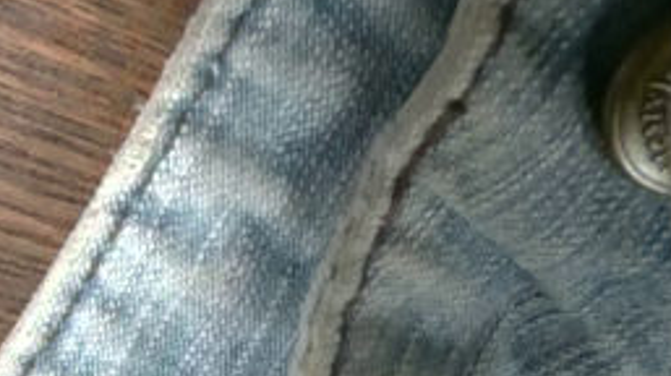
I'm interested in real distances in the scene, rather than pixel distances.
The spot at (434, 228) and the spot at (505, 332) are 1.6 centimetres apart.
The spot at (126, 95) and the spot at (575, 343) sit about 5.3 centimetres from each other.
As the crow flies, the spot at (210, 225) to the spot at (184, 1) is 2.2 centimetres.
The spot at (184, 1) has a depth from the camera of 6.8 centimetres.
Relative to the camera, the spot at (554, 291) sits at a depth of 8.7 centimetres.
